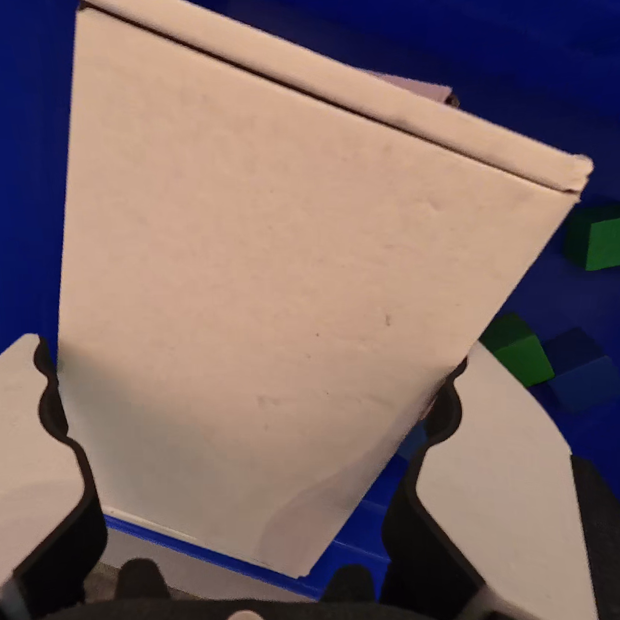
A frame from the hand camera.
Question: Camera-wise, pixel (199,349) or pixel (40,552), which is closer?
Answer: That's pixel (40,552).

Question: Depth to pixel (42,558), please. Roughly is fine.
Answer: 5 cm or so.

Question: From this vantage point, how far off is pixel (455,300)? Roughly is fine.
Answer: The depth is 10 cm.

